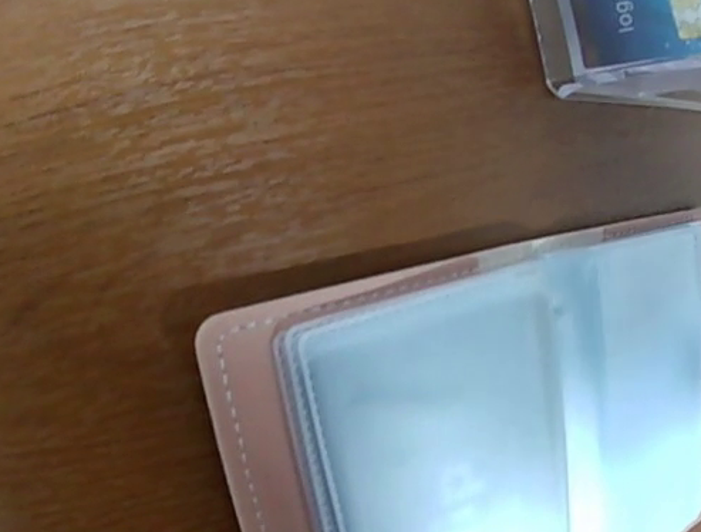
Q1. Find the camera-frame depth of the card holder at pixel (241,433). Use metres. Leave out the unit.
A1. 0.102

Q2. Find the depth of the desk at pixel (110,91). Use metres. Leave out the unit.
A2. 0.095

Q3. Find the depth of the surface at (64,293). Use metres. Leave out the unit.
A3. 0.092

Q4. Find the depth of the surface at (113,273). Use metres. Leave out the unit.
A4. 0.096

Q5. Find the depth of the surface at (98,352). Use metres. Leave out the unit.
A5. 0.095

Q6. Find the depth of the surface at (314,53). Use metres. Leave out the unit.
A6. 0.110

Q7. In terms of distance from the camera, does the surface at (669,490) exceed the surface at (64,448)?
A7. Yes

